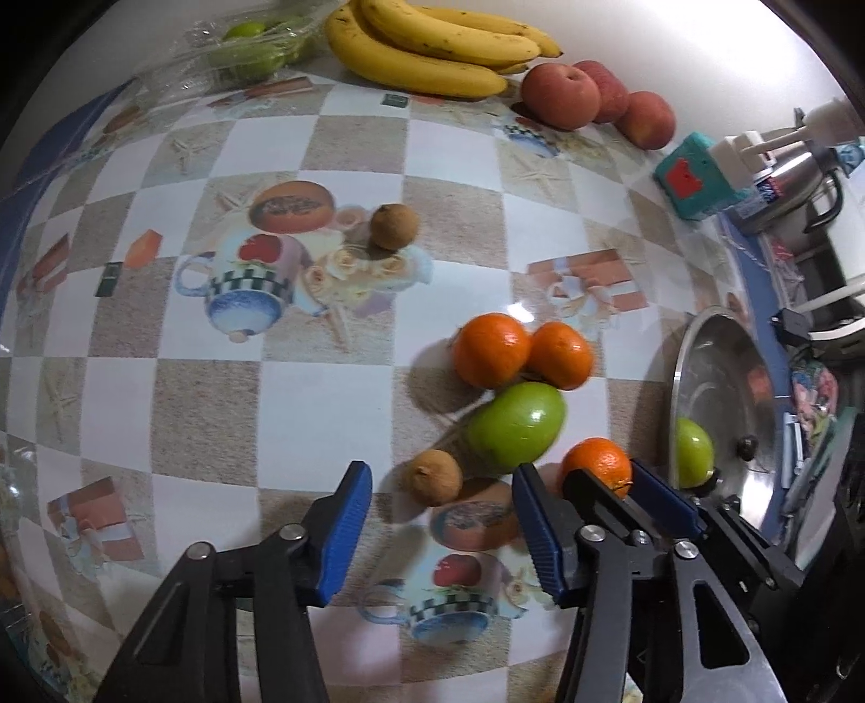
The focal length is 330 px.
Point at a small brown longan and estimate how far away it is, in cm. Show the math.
Location: (434, 476)
Opposite edges: (419, 454), (449, 501)
Size in pixels = sqrt((449 - 419)^2 + (501 - 454)^2) = 56 px
Actual size ≈ 2.5 cm
Distance from the camera = focal length * actual size / size in pixels = 330 * 2.5 / 56 = 14.7 cm
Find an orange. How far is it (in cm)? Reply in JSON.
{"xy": [596, 465], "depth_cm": 13.8}
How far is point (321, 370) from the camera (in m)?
0.154
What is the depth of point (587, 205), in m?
0.215
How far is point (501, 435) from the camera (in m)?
0.138
